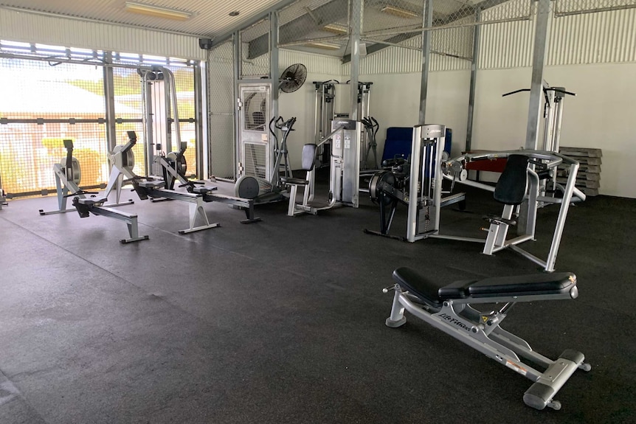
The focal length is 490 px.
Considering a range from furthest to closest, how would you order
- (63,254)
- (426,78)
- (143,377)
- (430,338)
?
(426,78) → (63,254) → (430,338) → (143,377)

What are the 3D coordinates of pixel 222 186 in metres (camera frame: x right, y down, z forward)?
(-1.78, -0.47, 9.12)

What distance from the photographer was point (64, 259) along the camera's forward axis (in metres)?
4.64

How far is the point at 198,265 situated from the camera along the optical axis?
4508mm

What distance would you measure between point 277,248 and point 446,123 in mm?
6699

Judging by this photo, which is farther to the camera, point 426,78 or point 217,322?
point 426,78

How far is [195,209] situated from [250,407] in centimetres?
372

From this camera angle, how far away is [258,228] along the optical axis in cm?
598

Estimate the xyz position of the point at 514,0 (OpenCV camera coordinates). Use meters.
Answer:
(3.62, -3.89, 9.02)

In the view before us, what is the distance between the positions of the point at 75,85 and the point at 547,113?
23.6 ft

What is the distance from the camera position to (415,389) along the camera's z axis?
8.29 ft

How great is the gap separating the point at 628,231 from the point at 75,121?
27.0 feet

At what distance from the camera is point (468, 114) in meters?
10.0

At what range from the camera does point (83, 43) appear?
24.6 ft

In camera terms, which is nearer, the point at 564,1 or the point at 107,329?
the point at 107,329

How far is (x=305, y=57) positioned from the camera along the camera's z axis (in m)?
11.2

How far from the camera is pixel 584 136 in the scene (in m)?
8.66

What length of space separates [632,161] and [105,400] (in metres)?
8.84

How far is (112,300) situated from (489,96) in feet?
27.5

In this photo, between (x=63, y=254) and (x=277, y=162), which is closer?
(x=63, y=254)

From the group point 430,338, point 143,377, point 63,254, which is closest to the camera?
point 143,377

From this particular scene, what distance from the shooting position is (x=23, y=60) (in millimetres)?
7305

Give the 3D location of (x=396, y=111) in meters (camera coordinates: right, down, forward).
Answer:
(1.82, -2.32, 11.33)
